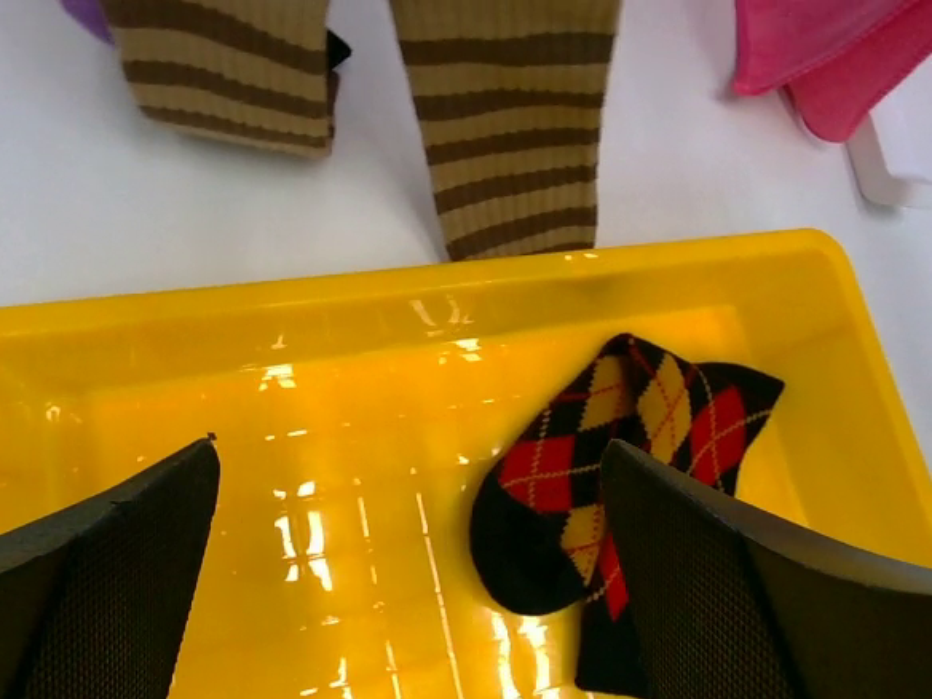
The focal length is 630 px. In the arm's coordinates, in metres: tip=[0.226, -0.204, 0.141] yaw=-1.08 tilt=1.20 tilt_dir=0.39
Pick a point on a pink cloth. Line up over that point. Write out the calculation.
Pink cloth: pixel (838, 55)
Where the gripper would land: (339, 516)
Offset right in the image ≈ 0.254 m
Offset up in the image ≈ 0.245 m
Image right, in the arm's axes = (cos(yaw), sin(yaw)) = (cos(-1.08), sin(-1.08)) = (0.471, -0.882)
Image up, in the arm's axes = (-sin(yaw), cos(yaw)) = (0.882, 0.471)
Move = offset right * image right + offset up * image up = 0.254 * (0.471, -0.882) + 0.245 * (0.882, 0.471) = (0.336, -0.109) m
Target = tip + move = (0.226, -0.204) + (0.336, -0.109) = (0.562, -0.313) m
Distance to move = sqrt(0.336^2 + (-0.109)^2) = 0.353 m
Lined up to begin with (within 0.02 m)? 0.353 >= 0.02, so no
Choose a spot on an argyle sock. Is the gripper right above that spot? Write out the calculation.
Argyle sock: pixel (540, 535)
Where the gripper would land: (339, 516)
Offset right in the image ≈ 0.085 m
Offset up in the image ≈ -0.008 m
Image right, in the arm's axes = (cos(yaw), sin(yaw)) = (cos(-1.08), sin(-1.08)) = (0.471, -0.882)
Image up, in the arm's axes = (-sin(yaw), cos(yaw)) = (0.882, 0.471)
Move = offset right * image right + offset up * image up = 0.085 * (0.471, -0.882) + (-0.008) * (0.882, 0.471) = (0.033, -0.079) m
Target = tip + move = (0.226, -0.204) + (0.033, -0.079) = (0.259, -0.283) m
Distance to move = sqrt(0.033^2 + (-0.079)^2) = 0.086 m
Lined up (within 0.02 m)? 0.086 >= 0.02, so no
